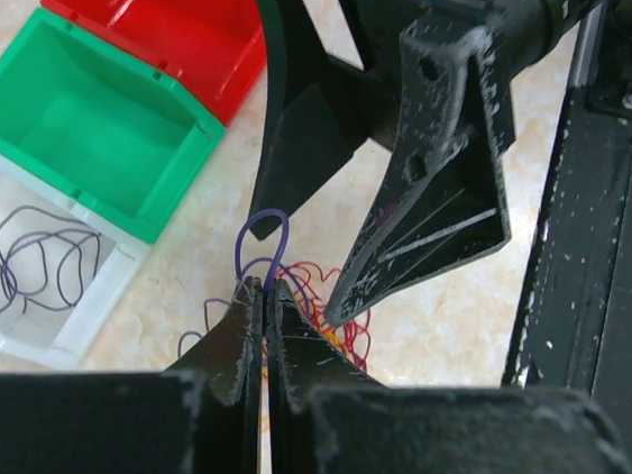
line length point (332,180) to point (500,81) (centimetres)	30.7
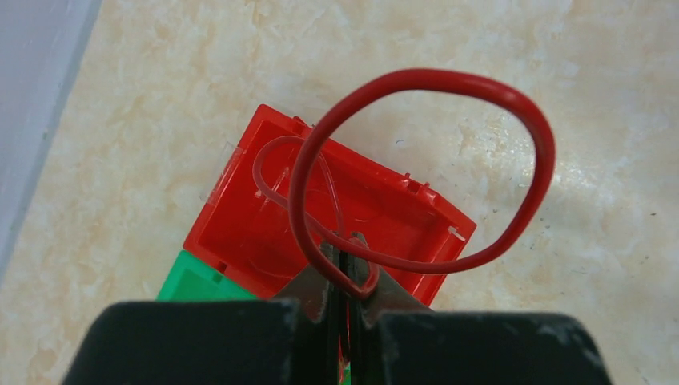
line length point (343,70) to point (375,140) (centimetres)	7.2
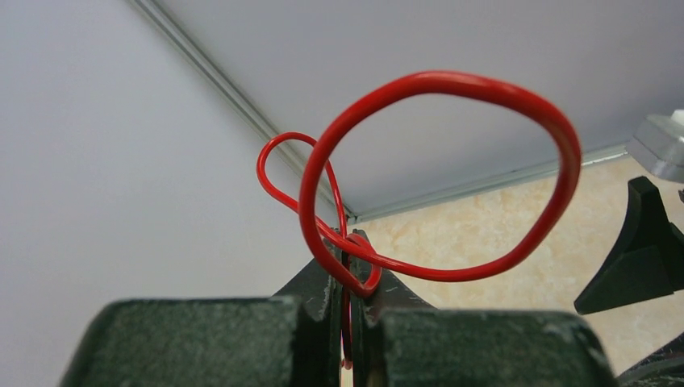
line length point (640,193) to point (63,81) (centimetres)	65.8
